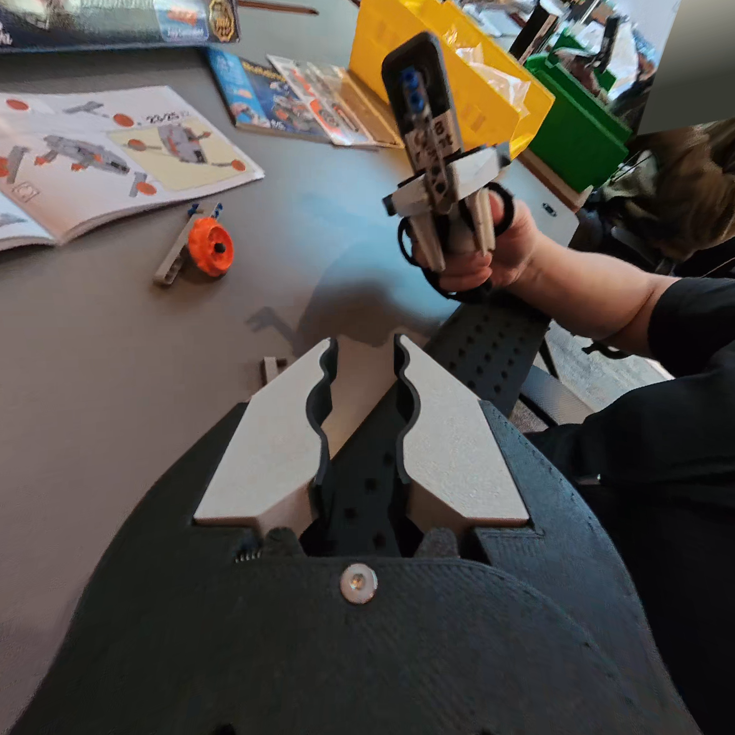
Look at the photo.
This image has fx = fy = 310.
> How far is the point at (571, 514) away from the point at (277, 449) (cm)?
6.7
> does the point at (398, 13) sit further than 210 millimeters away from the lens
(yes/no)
yes
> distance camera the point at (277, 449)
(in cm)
7.9
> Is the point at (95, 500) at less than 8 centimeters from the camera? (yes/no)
no
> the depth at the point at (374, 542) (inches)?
7.1
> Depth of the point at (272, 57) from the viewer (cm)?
40.9
